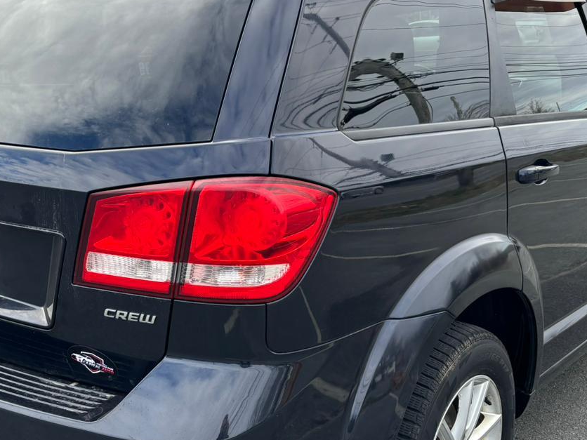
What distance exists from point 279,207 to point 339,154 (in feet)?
0.80

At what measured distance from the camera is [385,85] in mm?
2215

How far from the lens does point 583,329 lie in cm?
325

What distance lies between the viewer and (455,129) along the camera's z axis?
2390mm

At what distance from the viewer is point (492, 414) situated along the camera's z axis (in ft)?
8.47

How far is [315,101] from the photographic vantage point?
6.45 ft

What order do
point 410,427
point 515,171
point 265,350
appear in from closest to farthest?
point 265,350
point 410,427
point 515,171

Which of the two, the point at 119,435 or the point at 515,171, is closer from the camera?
the point at 119,435

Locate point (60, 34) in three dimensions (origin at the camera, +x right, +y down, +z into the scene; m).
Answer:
(-0.61, -0.49, 2.15)

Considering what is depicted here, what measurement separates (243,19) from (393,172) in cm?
53

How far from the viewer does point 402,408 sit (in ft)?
6.88

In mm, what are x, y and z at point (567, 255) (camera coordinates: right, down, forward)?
(953, 125, 2968)

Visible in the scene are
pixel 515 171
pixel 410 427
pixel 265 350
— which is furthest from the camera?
pixel 515 171

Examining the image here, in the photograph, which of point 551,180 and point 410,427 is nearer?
point 410,427

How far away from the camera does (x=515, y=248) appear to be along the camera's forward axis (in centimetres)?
253

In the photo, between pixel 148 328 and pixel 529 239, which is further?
pixel 529 239

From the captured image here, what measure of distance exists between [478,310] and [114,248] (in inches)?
49.6

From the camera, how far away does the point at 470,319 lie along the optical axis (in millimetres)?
2581

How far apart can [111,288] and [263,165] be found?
0.44 m

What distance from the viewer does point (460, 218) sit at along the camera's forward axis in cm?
230

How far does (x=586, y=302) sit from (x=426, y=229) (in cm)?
137

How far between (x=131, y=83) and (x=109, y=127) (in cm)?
13

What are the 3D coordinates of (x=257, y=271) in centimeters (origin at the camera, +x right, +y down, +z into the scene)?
(-8, 11, 180)
